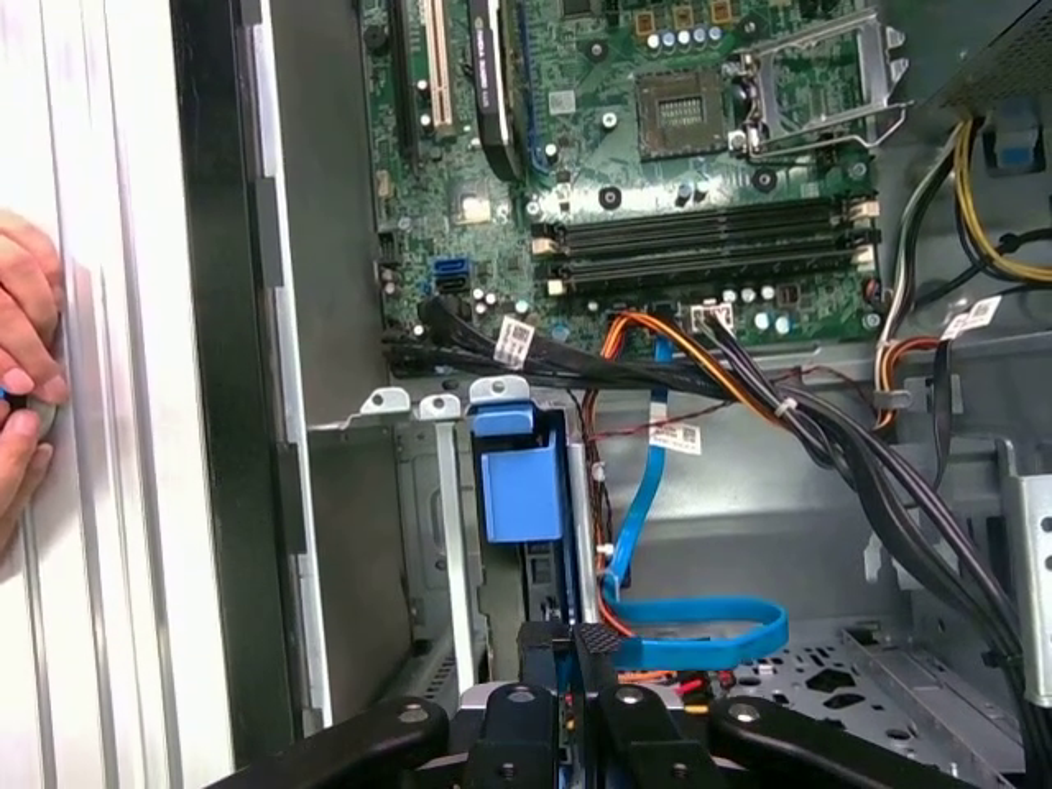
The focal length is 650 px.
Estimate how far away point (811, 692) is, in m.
0.28
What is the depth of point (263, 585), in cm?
18.0
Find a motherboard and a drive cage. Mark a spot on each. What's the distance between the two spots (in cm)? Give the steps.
Motherboard: pixel (658, 148), depth ≈ 32.1 cm
Drive cage: pixel (431, 544), depth ≈ 35.0 cm
Difference across the image ≈ 23.3 cm
Depth difference = 35.0 - 32.1 = 2.9 cm
Total distance = sqrt(difference across the image^2 + depth difference^2) = sqrt(23.3^2 + 2.9^2) = 23.5 cm
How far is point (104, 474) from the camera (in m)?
0.38
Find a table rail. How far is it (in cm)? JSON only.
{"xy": [99, 495], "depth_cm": 37.8}
